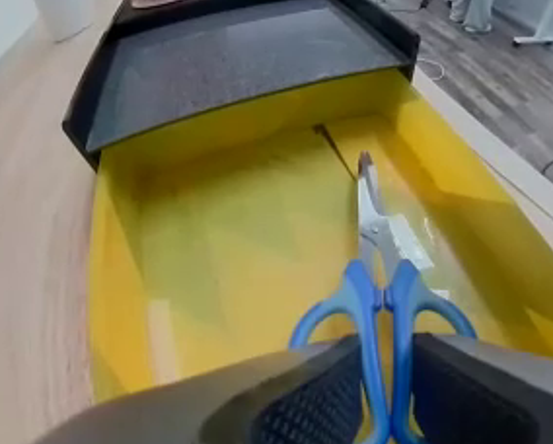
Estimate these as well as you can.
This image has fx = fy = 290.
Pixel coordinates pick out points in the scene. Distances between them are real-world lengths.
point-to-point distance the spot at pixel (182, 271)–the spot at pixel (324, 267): 8.0 centimeters
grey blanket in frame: No
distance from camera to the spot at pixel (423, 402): 8.7 centimeters
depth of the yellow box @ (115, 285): 14.8 centimeters
